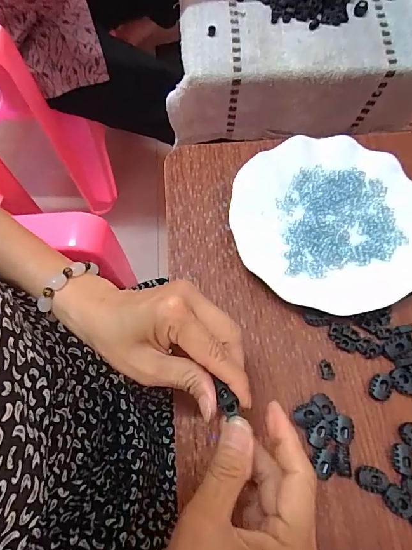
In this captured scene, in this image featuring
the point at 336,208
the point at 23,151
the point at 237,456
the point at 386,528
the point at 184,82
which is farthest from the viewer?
the point at 23,151

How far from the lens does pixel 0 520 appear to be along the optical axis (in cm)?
20.3

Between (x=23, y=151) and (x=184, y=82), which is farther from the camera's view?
(x=23, y=151)

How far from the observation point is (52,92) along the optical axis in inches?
23.78

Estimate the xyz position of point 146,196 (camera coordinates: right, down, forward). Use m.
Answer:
(-0.171, -0.224, 1.045)

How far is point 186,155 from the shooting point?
16.13 inches

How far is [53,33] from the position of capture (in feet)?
1.91

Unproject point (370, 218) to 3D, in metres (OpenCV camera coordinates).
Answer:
(0.160, -0.056, 0.380)

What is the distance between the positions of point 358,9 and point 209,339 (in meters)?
0.54

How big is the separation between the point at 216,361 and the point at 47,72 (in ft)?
1.93

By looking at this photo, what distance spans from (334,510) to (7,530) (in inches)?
9.25

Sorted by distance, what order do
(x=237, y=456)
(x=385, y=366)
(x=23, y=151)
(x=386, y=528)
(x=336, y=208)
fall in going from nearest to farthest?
(x=237, y=456)
(x=386, y=528)
(x=385, y=366)
(x=336, y=208)
(x=23, y=151)

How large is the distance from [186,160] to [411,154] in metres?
0.24

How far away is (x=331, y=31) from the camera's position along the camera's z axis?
1.686ft

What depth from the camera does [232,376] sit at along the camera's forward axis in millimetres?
245

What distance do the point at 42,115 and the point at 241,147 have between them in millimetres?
441

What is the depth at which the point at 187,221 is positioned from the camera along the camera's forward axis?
15.22 inches

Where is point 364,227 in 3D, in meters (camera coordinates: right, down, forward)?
(0.153, -0.047, 0.379)

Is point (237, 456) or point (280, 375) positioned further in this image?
point (280, 375)

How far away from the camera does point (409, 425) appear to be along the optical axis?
1.039 ft

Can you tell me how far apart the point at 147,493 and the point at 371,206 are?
1.332ft

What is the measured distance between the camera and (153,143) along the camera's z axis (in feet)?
3.28

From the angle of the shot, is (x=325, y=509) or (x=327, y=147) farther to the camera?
(x=327, y=147)
